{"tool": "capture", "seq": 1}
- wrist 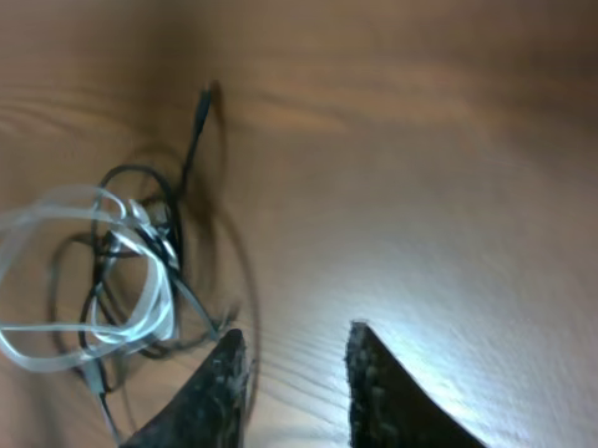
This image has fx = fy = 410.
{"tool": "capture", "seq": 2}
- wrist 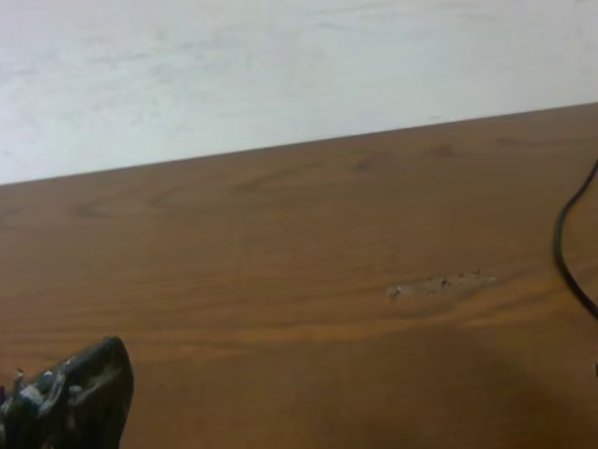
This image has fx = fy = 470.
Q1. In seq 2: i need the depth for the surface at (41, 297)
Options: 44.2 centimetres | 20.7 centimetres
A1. 44.2 centimetres

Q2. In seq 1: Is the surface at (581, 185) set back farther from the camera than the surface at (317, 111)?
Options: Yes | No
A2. No

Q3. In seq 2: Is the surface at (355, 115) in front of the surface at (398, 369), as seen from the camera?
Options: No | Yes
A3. No

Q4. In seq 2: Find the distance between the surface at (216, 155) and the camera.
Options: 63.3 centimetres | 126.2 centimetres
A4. 63.3 centimetres

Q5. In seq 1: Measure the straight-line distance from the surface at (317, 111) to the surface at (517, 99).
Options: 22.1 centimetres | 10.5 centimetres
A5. 10.5 centimetres

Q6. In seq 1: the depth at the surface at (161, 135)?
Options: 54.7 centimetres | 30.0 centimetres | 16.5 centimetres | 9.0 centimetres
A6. 30.0 centimetres

